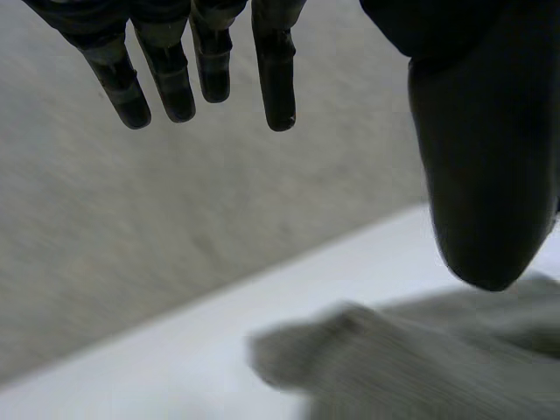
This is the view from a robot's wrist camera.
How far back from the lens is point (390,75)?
approximately 88.5 cm

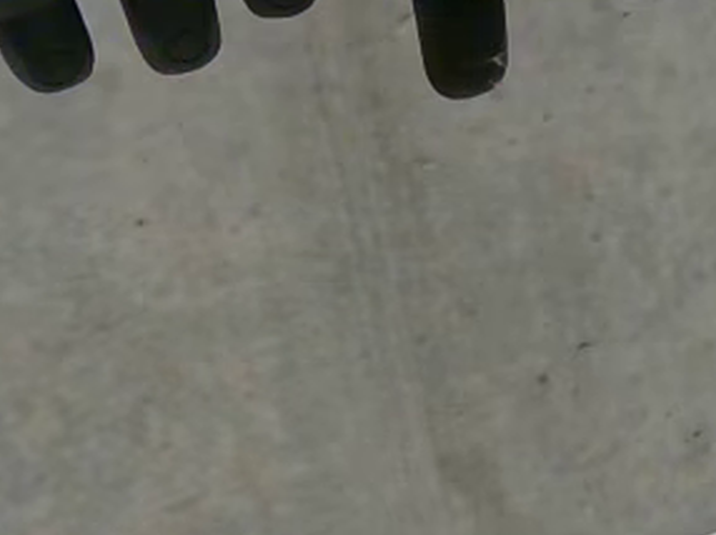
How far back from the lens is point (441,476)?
approximately 65.8 cm

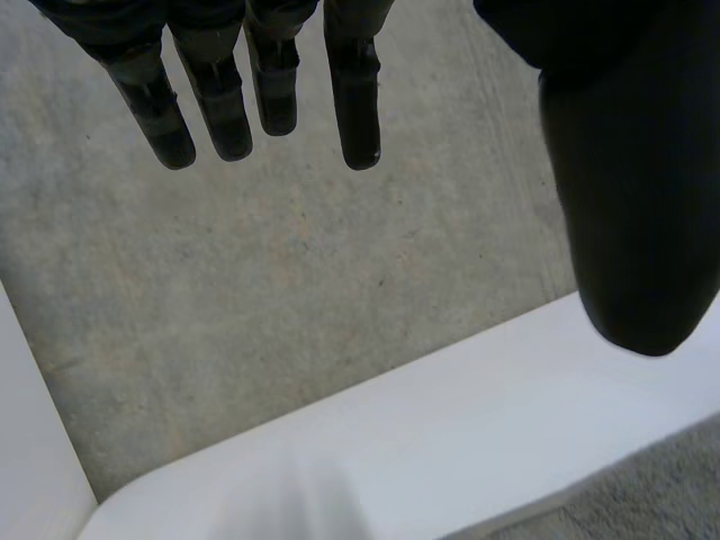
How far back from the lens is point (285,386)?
approximately 49.5 cm

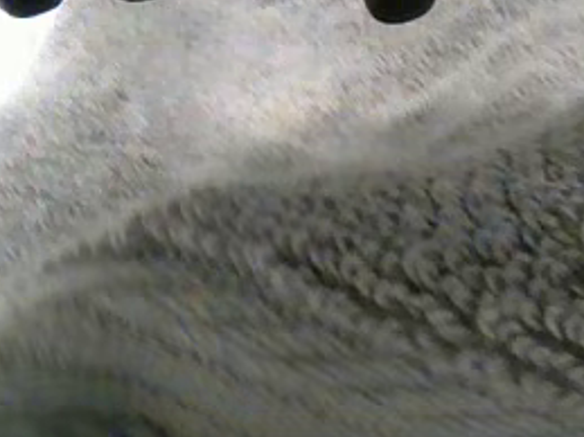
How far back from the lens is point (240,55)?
approximately 27.0 cm

